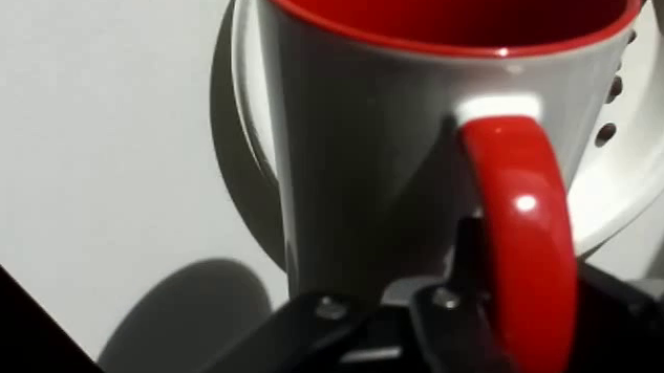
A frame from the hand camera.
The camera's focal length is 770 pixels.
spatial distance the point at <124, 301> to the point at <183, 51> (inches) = 4.8
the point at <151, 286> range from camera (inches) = 14.3
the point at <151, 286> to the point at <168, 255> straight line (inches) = 0.7
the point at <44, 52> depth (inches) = 12.3
